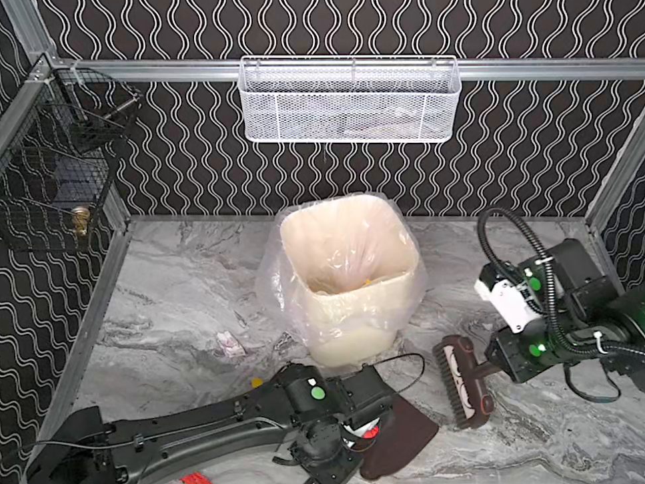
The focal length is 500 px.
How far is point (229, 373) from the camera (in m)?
0.972
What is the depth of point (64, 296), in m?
1.023
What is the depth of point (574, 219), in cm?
124.6
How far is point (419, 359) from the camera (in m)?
0.995
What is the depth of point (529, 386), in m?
0.954
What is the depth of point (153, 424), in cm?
46.5
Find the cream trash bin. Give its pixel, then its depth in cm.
(353, 260), 95.0 cm
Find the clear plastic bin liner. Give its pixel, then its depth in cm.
(345, 274), 96.1 cm
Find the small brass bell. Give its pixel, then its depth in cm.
(81, 215), 82.9 cm
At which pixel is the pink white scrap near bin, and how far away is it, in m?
(231, 346), 0.997 m
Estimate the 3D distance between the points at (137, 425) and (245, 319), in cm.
59.4
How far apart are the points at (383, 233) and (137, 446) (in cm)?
54.1
